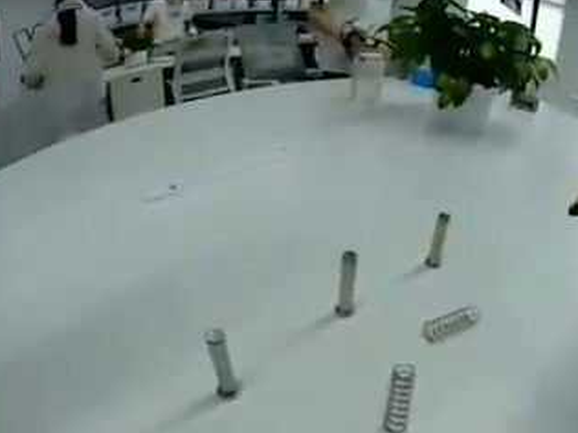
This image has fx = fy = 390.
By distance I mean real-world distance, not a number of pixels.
I'd like to know the distance between the spot at pixel x=100, y=399 and the spot at pixel x=428, y=415. A rough figure will do. Reply in plain English.
Answer: The spot at pixel x=428, y=415 lies at a distance from the spot at pixel x=100, y=399 of about 240 mm.
Estimate the true distance between the spot at pixel x=127, y=371 and the spot at pixel x=270, y=46. A rough figure will do. Reply in plain English.
Answer: A string stretched from the spot at pixel x=127, y=371 to the spot at pixel x=270, y=46 would measure 2404 mm.
Please tell me the depth of the spot at pixel x=199, y=424 as seen from the camera. A rough figure will do. Reply in plain English.
Answer: The spot at pixel x=199, y=424 appears at a camera distance of 224 mm.
What depth would a depth sensor at the camera report for the spot at pixel x=393, y=393? A rough figure will do. Reply in plain English.
Answer: Measured from the camera, the spot at pixel x=393, y=393 is 233 mm away.
How much distance separates the camera from the spot at pixel x=428, y=415? A rough figure will do. Reply in plain English.
Answer: The distance from the camera to the spot at pixel x=428, y=415 is 221 mm.
